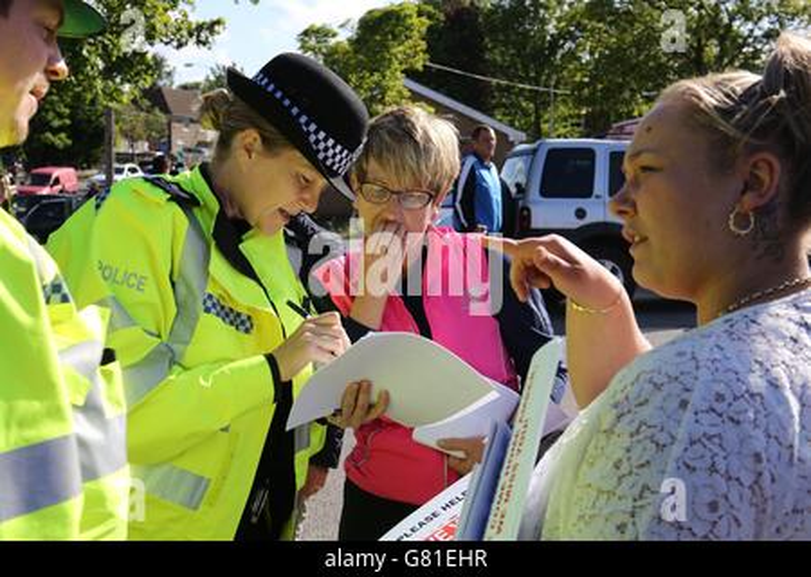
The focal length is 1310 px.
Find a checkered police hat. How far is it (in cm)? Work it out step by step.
Pixel: (309, 112)
Edges: (229, 69), (359, 155)
Size in the image = √((359 - 229)² + (155 - 69)²) = 156 px
Real size ≈ 26.9 cm
Distance = focal length · real size / size in the image = 1310 · 26.9 / 156 = 225.9 cm
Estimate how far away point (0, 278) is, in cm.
148.0
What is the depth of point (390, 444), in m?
2.396
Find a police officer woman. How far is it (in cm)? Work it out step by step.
Pixel: (220, 303)
Edges: (184, 538), (274, 58)
Size in the image = √((274 - 184)² + (538 - 58)²) = 488 px
Real size ≈ 78.9 cm
Distance = focal length · real size / size in the image = 1310 · 78.9 / 488 = 211.8 cm
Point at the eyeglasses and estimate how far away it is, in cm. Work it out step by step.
Pixel: (400, 195)
Edges: (361, 190), (431, 201)
Size in the image = √((431 - 361)² + (201 - 190)²) = 71 px
Real size ≈ 13.8 cm
Distance = focal length · real size / size in the image = 1310 · 13.8 / 71 = 254.6 cm
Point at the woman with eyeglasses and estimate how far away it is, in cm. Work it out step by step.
Pixel: (426, 307)
Edges: (415, 509), (426, 112)
Size in the image = √((426 - 415)² + (509 - 112)²) = 397 px
Real size ≈ 75.4 cm
Distance = focal length · real size / size in the image = 1310 · 75.4 / 397 = 248.8 cm
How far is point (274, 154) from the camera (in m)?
2.256
